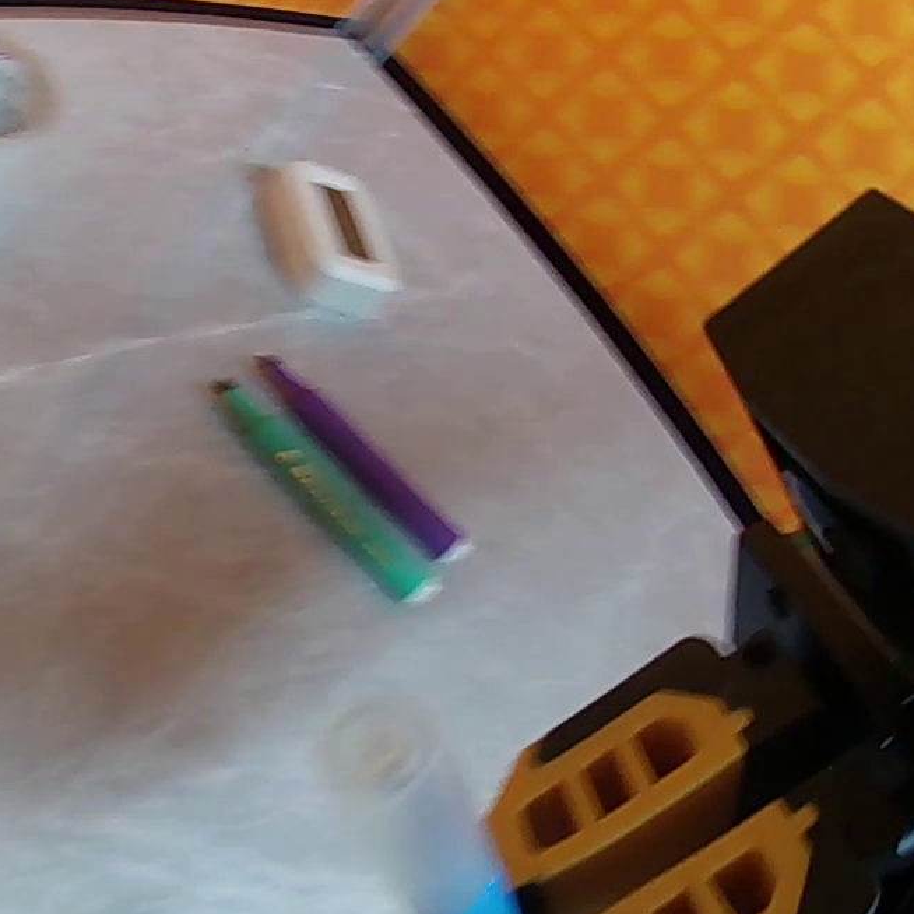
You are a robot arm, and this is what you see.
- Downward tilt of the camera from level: 33°
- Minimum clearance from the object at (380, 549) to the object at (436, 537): 1.3 cm
